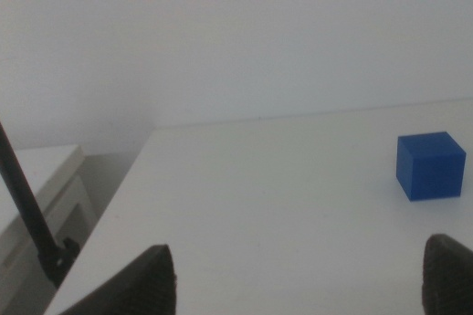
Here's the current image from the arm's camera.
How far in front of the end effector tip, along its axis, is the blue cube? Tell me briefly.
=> 0.253 meters more.
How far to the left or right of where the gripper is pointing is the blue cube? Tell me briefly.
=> 0.128 meters right, more or less.
